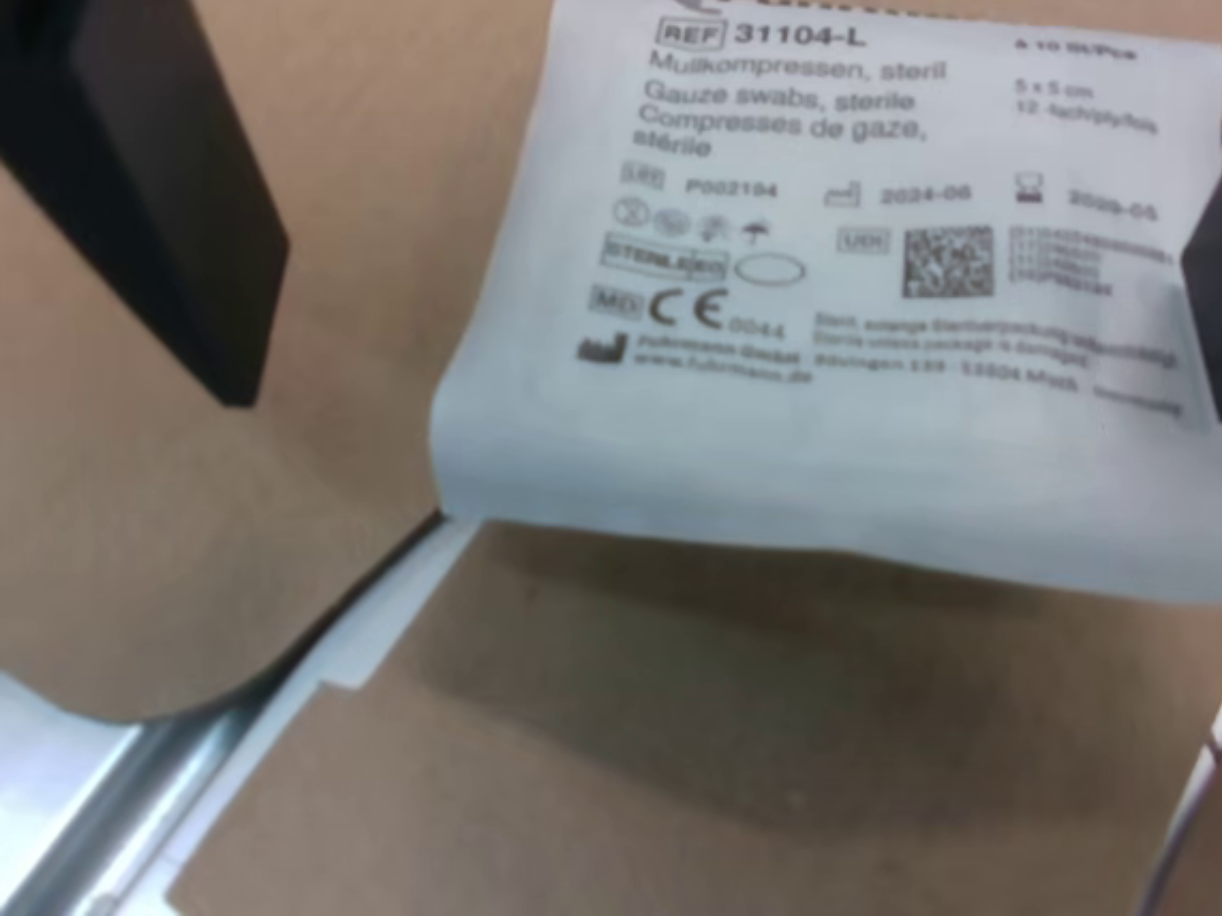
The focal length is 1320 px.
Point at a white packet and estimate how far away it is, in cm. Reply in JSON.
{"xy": [835, 285], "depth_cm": 11.9}
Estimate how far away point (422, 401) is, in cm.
14.6
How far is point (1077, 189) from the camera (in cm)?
12.4
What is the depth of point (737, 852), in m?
0.123
